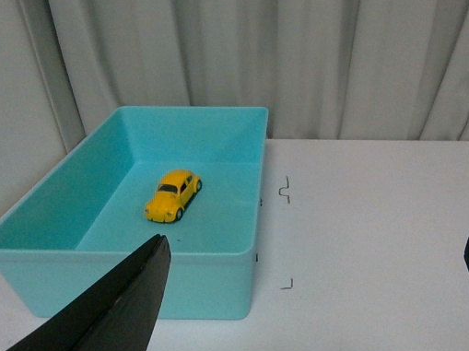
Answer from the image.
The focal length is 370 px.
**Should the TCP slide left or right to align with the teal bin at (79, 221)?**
Left

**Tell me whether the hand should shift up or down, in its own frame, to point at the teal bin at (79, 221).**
Down

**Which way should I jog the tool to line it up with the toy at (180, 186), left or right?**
Left

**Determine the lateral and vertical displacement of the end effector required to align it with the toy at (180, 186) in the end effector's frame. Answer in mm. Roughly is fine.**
139 mm to the left; 204 mm down

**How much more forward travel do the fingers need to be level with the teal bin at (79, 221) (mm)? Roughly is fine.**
Approx. 277 mm

